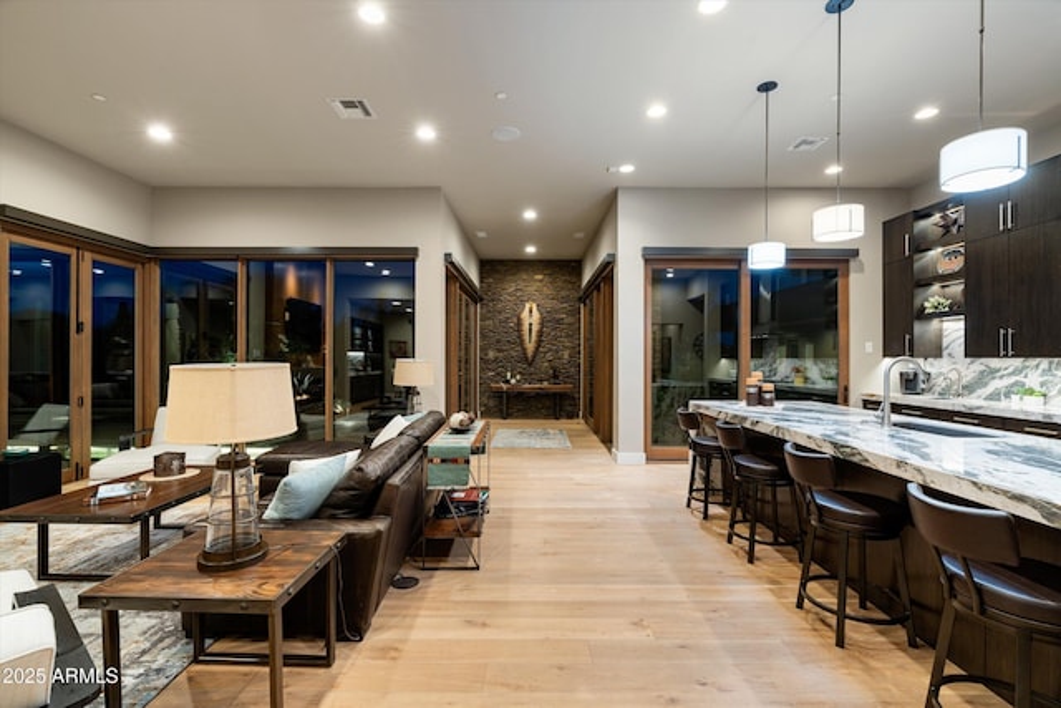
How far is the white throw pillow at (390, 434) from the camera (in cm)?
371.1
